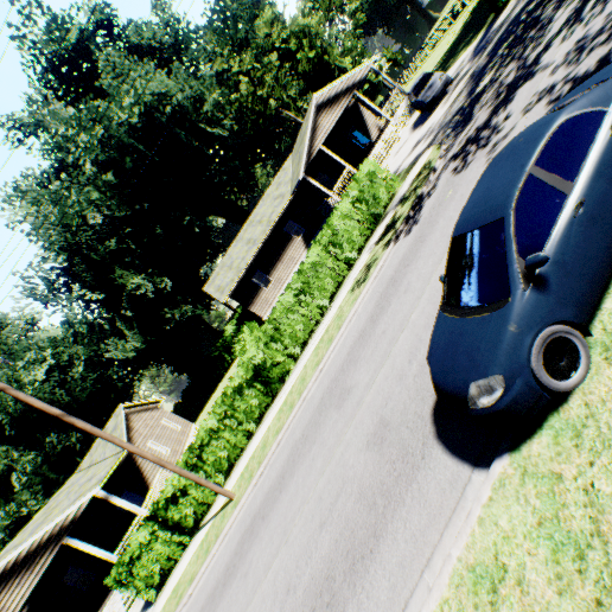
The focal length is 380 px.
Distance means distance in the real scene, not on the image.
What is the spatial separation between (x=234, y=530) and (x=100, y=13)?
55.4 m

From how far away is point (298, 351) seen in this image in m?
16.6

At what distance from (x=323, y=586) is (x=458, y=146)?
1313 centimetres

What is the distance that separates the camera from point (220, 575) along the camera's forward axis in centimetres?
1105

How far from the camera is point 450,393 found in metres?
4.57

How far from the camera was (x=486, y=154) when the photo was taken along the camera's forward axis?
1009 centimetres

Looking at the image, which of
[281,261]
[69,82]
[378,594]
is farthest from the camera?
[69,82]

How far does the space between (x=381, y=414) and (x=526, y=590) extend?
4.34 metres

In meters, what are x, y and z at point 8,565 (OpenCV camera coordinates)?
(-13.81, 12.12, 19.29)

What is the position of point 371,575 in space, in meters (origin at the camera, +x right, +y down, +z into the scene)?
(0.96, 3.83, 5.46)

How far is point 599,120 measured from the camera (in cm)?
409

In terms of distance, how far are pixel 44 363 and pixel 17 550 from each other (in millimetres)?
39897

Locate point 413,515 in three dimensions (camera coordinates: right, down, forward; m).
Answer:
(1.54, 2.94, 5.34)

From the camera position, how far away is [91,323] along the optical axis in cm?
6369

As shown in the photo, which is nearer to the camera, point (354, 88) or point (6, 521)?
point (354, 88)

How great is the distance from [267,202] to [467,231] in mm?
31187

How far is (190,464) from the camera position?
53.0ft

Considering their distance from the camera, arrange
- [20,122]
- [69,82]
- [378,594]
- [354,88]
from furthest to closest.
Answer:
[20,122] → [69,82] → [354,88] → [378,594]

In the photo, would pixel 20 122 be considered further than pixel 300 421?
Yes

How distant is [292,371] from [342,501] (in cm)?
916

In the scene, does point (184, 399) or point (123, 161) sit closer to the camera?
point (123, 161)

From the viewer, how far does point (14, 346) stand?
6248 centimetres

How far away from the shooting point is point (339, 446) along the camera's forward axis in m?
8.58
